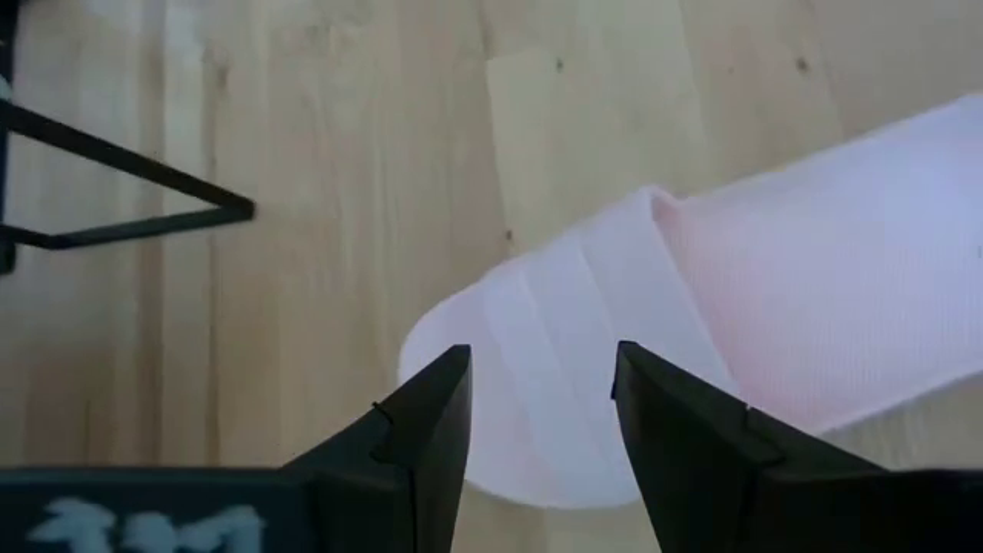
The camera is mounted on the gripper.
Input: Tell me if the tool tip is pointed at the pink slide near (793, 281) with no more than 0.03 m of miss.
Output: no
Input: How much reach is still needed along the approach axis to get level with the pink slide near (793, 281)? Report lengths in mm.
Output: approximately 50 mm
